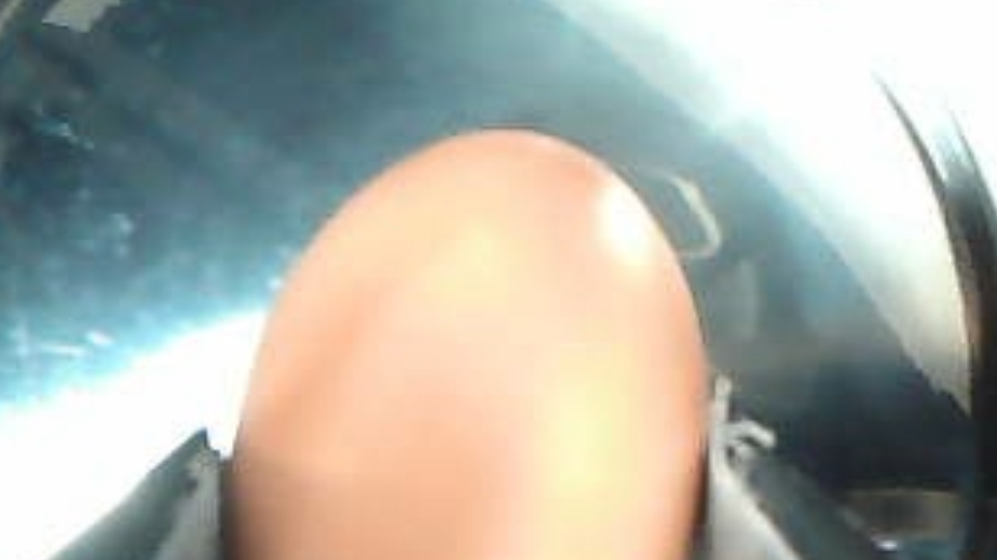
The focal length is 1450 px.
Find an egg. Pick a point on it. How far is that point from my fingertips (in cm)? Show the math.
Where the fingertips would meet: at (481, 464), depth ≈ 13.4 cm
Egg: at (474, 415), depth ≈ 11.2 cm
Ahead = object depth - fingertip depth = 11.2 - 13.4 = -2.2 cm
Right of the fingertips ≈ -0.1 cm
Down from the fingertips ≈ -0.8 cm
Distance = √(ahead² + right² + down²) = √((-2.2)² + (-0.1)² + (-0.8)²) = 2.3 cm
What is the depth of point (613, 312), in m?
0.118
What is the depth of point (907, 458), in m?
0.173
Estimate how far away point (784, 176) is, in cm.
17.5
